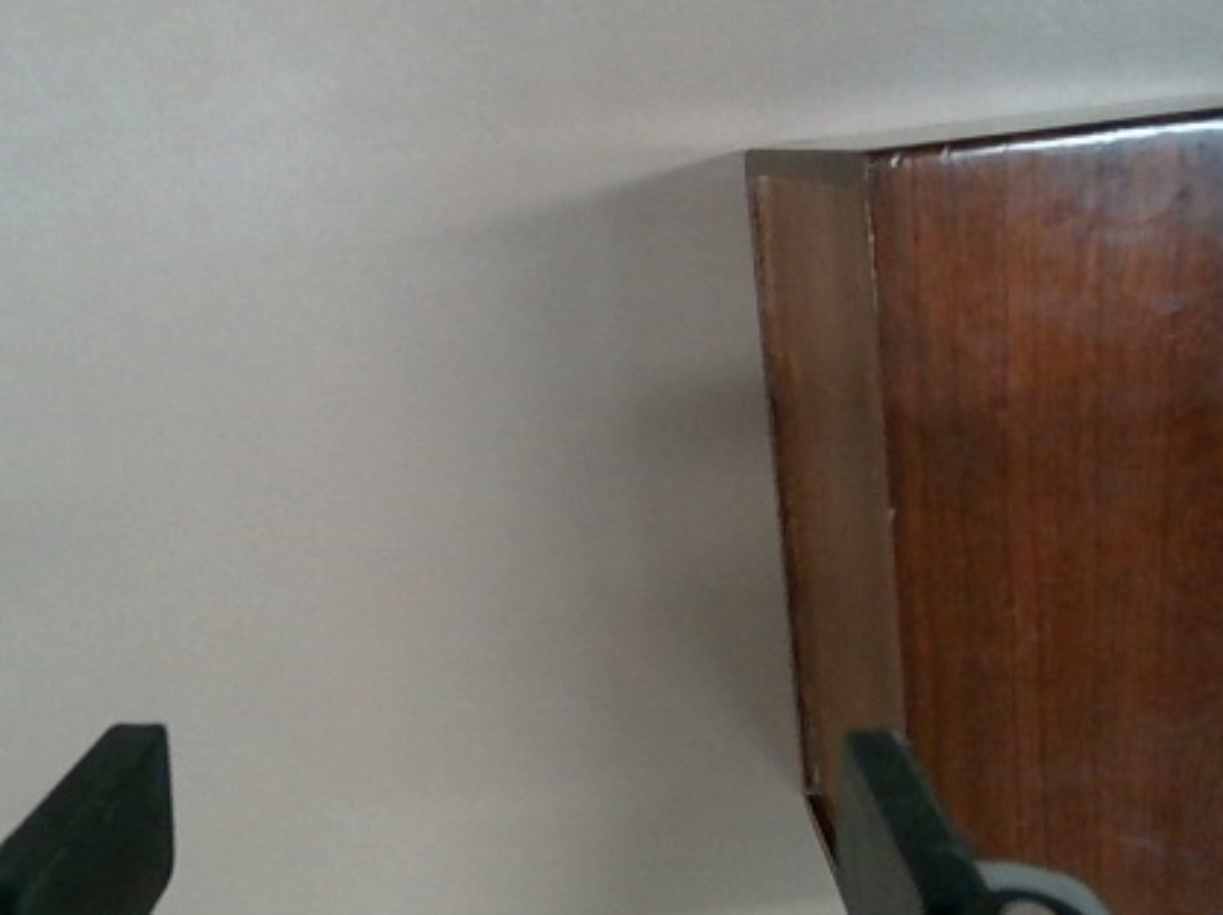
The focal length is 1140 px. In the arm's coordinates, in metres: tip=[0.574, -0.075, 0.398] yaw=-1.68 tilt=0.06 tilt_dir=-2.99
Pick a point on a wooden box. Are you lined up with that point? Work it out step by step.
Wooden box: at (1136, 397)
Spot straight below the gripper: (542, 366)
Error right in the picture ≈ 0.189 m
Error up in the picture ≈ 0.019 m, ignoring height (the point only appears below the landing spot because of the viewpoint)
Picture right, in the arm's axes = (cos(yaw), sin(yaw)) = (cos(-1.68), sin(-1.68)) = (-0.109, -0.994)
Picture up, in the arm's axes = (-sin(yaw), cos(yaw)) = (0.994, -0.109)
Move = error right × picture right + error up × picture up = 0.189 × (-0.109, -0.994) + 0.019 × (0.994, -0.109) = (-0.002, -0.190) m
New position = tip + move = (0.574, -0.075) + (-0.002, -0.190) = (0.572, -0.265) m
Distance to move = √((-0.002)² + (-0.190)²) = 0.190 m
Lined up (within 0.02 m)? 0.190 ≥ 0.02, so no
